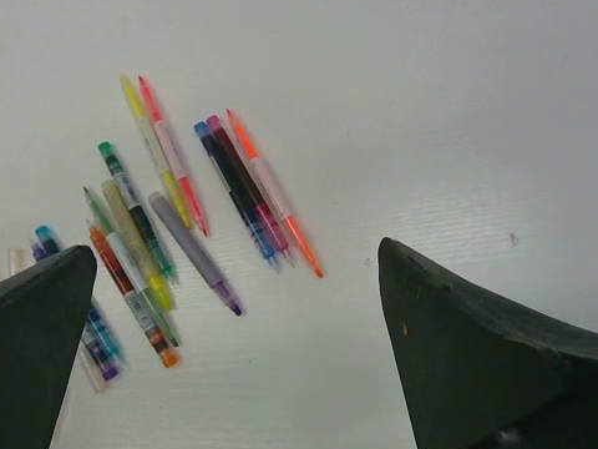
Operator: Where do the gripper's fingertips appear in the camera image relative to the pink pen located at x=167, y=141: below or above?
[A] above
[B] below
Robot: B
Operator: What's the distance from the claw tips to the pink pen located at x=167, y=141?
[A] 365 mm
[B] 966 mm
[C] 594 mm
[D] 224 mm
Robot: D
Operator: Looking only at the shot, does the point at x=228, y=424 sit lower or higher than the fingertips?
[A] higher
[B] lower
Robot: B
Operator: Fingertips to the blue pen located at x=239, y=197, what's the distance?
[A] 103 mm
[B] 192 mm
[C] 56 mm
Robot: B
